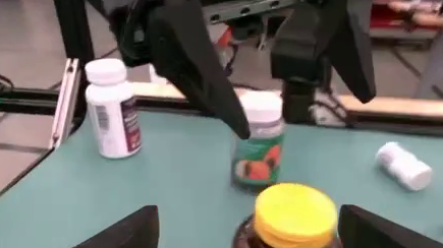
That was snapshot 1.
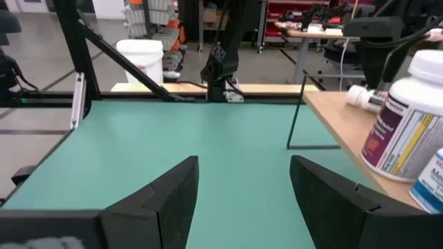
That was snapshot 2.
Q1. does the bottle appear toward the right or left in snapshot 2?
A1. right

